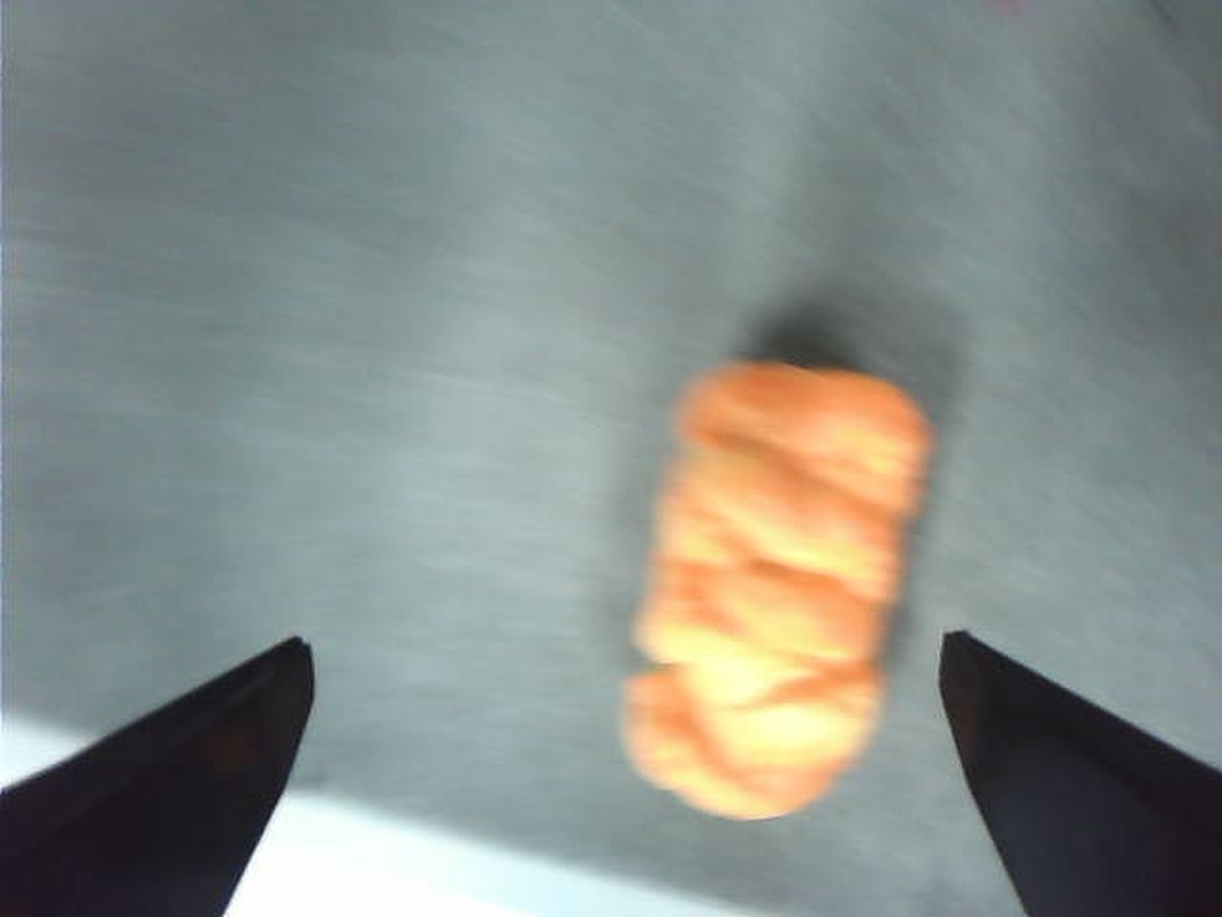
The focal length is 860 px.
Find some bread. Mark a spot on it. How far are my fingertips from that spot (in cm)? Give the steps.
Where the fingertips would meet: at (633, 662), depth ≈ 12.3 cm
Bread: at (781, 591), depth ≈ 20.4 cm
Forward = object depth - fingertip depth = 20.4 - 12.3 = 8.1 cm
Right of the fingertips ≈ 3.6 cm
Down from the fingertips ≈ 0.2 cm
Distance = √(forward² + right² + down²) = √(8.1² + 3.6² + 0.2²) = 8.9 cm
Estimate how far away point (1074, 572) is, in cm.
22.3
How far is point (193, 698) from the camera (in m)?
0.102
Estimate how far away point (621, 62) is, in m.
0.244
